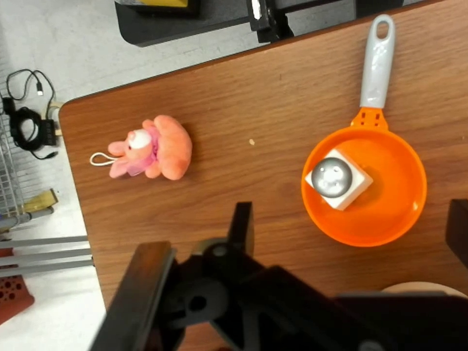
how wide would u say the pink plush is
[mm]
In reality, the pink plush is 48 millimeters wide.

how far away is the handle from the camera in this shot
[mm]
The distance from the camera to the handle comes out to 249 millimeters.

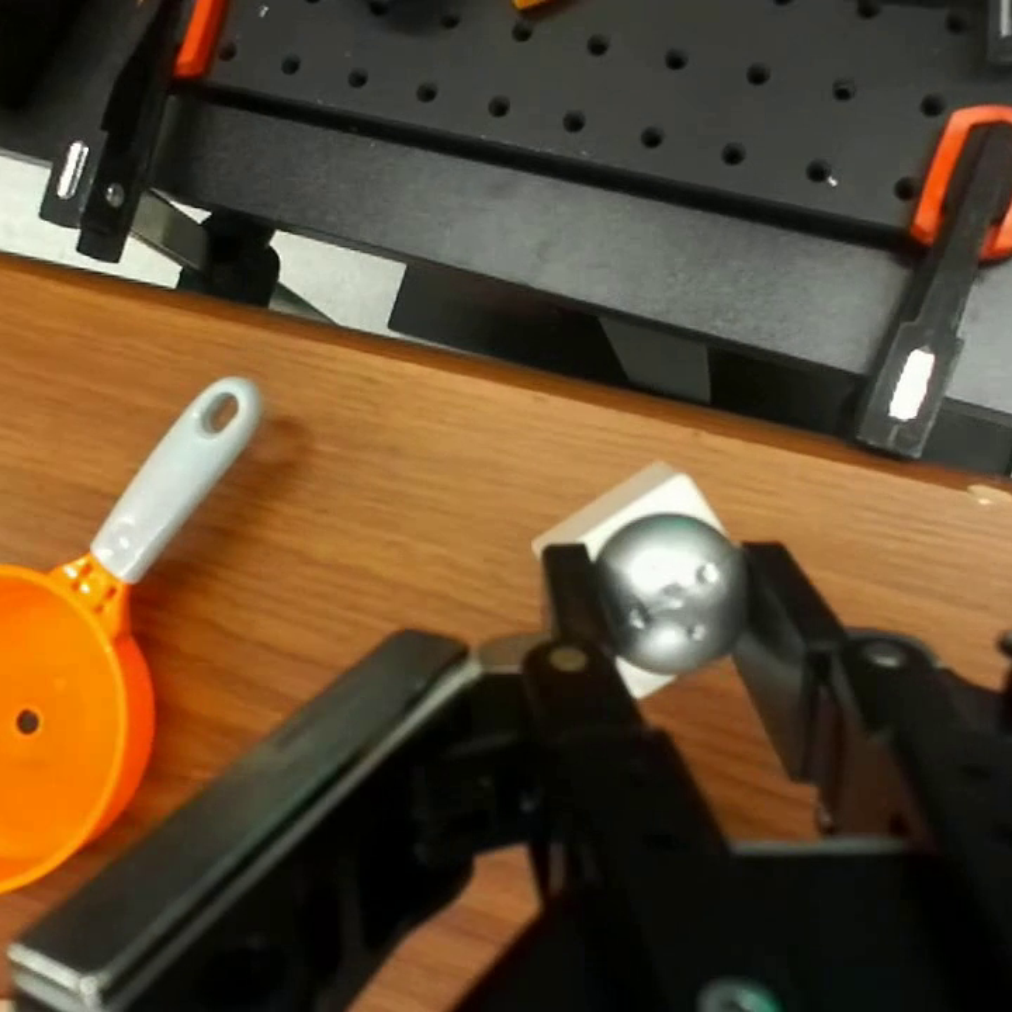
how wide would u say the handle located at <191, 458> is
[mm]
In reality, the handle located at <191, 458> is 19 millimeters wide.

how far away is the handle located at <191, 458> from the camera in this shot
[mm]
The distance from the camera to the handle located at <191, 458> comes out to 278 millimeters.

